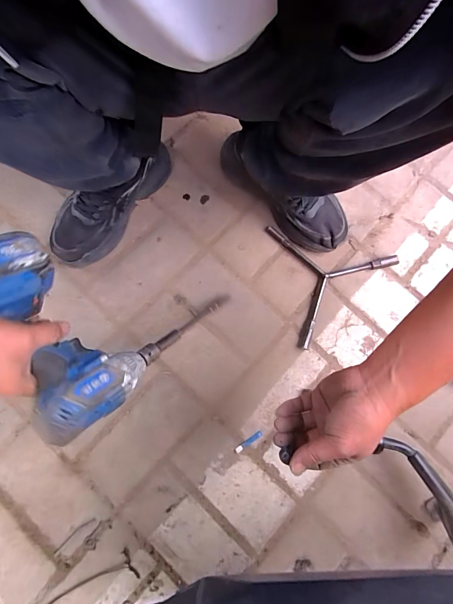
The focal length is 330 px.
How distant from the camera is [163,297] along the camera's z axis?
563 millimetres

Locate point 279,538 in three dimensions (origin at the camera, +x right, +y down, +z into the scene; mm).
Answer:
(80, 352, 488)

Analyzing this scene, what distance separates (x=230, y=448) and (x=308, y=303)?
0.272m

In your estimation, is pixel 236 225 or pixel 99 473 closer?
pixel 99 473

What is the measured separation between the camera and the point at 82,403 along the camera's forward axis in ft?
1.084

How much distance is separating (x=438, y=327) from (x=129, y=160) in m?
0.421

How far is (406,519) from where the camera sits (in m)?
0.498

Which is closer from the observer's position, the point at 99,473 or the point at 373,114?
the point at 373,114

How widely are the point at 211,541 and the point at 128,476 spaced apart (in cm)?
15.7

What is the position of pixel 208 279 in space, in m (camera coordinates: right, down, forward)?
(-0.031, -0.039, 0.574)

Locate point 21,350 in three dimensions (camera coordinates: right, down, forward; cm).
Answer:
(-20.4, 4.8, 32.5)

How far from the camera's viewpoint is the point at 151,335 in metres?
0.541

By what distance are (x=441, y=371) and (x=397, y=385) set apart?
36 mm

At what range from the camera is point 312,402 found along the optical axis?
366mm

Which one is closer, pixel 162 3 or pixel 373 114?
pixel 162 3

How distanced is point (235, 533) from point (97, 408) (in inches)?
12.25

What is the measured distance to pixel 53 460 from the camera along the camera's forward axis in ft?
1.661

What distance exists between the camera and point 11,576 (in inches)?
18.53

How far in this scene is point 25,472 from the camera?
1.642 feet

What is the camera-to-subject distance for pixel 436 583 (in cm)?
27.3

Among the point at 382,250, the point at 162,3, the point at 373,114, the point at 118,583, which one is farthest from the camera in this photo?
the point at 382,250

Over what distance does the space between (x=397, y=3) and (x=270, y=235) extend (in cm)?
46.2

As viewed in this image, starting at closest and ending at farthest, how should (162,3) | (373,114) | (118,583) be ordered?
1. (162,3)
2. (373,114)
3. (118,583)
